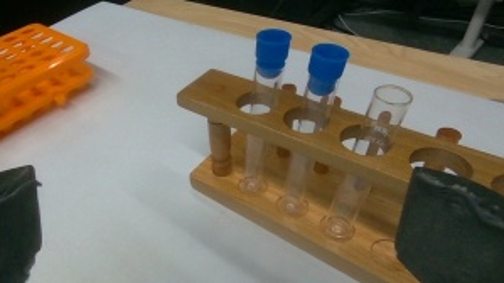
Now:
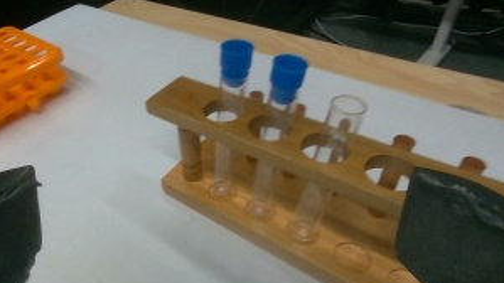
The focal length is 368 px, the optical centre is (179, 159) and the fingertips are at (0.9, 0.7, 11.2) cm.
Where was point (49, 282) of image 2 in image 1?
[78, 275]
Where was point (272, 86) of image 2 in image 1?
[310, 77]
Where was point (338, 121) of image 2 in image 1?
[378, 113]
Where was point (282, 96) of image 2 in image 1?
[320, 87]
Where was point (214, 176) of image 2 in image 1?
[245, 170]
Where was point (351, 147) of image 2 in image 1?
[393, 139]
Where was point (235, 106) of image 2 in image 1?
[268, 99]
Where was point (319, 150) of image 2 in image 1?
[357, 143]
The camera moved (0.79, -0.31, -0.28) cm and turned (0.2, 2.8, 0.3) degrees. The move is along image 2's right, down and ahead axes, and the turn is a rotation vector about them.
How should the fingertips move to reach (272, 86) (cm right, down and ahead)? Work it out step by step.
In image 1: (310, 77)
Lens distortion: small
Without the rotation = (310, 77) rotated by (-0.2, -2.8, -0.3) degrees = (290, 79)
Shift in x = 290 - 272 = 18 px
Pixels from centre = 290 - 179 = 111 px
Depth = (focal length * move right - pixels from centre * move ahead) / shift = (368 * 0.79 - 111 * (-0.28)) / 18 = (290.72 - (-31.08)) / 18 = 321.8 / 18 = 17.9 cm
Right of the camera = (x - centre x) * depth / focal length = (272 - 179) * 17.9 / 368 = 4.5 cm
Down from the camera = (y - centre y) * depth / focal length = (86 - 159) * 17.9 / 368 = -3.6 cm
Offset = (right, down, depth) - fingertips = (4.5, -3.6, 17.9) - (0.9, 0.7, 11.2) = (3.6, -4.3, 6.7) cm
Between the fingers? no
